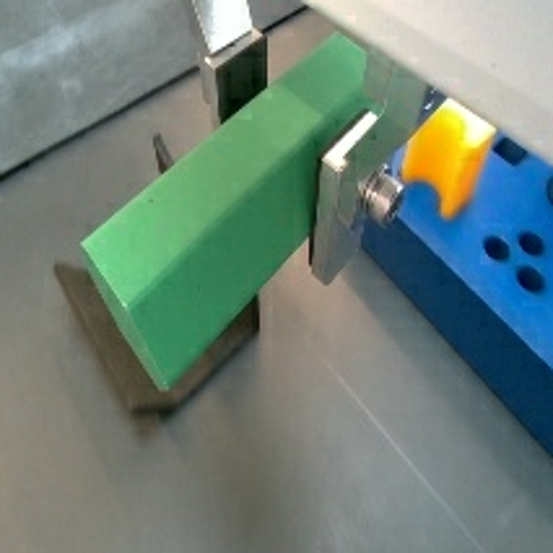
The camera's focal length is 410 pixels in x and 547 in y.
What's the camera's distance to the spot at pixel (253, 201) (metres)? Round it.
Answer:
0.11 m
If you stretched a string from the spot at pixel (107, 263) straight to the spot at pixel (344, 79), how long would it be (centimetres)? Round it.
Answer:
8 cm
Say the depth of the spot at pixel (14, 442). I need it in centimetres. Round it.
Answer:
27 cm
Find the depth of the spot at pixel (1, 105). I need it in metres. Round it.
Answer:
0.40 m
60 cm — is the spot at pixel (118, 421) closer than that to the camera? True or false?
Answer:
True
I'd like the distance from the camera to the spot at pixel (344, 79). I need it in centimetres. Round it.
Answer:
13 cm
